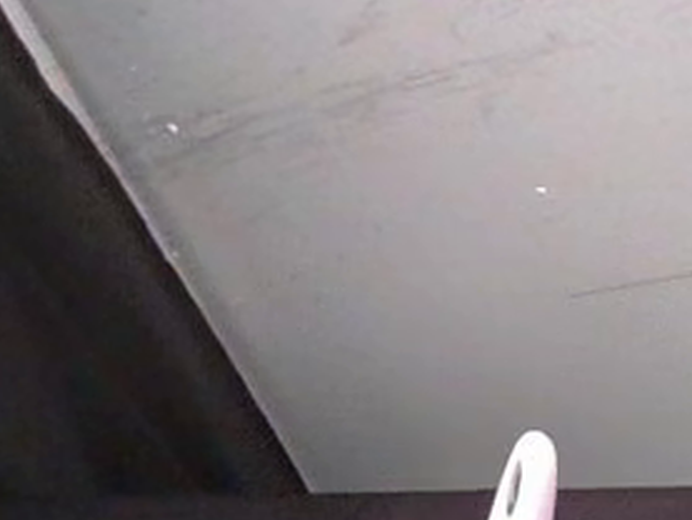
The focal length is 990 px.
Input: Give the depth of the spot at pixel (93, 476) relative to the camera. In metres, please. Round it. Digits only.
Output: 0.98
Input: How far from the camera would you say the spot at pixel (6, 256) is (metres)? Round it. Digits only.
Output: 0.94
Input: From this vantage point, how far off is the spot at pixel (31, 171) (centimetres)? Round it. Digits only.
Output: 93
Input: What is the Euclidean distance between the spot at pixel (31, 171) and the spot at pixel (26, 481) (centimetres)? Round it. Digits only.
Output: 30
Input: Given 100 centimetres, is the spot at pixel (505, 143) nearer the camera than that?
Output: yes
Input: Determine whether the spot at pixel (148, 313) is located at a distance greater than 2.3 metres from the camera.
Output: no
